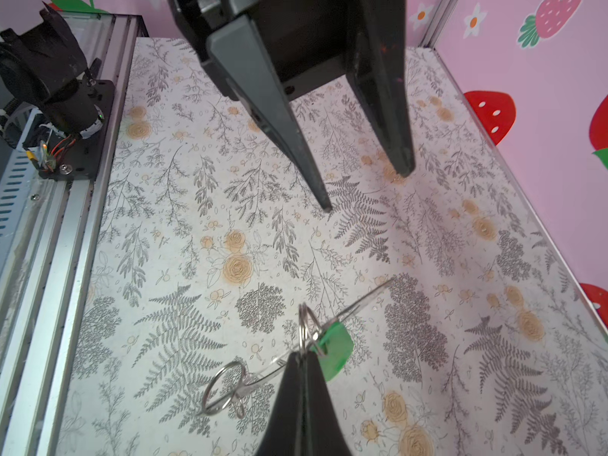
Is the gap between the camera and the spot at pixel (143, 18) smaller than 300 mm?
nope
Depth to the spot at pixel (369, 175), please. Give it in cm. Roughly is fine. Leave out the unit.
45
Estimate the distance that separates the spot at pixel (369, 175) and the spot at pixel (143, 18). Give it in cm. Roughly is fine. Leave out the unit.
61
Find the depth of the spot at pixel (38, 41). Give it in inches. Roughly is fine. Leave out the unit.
12
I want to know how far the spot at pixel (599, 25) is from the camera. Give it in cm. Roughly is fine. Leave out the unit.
38
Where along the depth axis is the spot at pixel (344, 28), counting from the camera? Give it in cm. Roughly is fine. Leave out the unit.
12
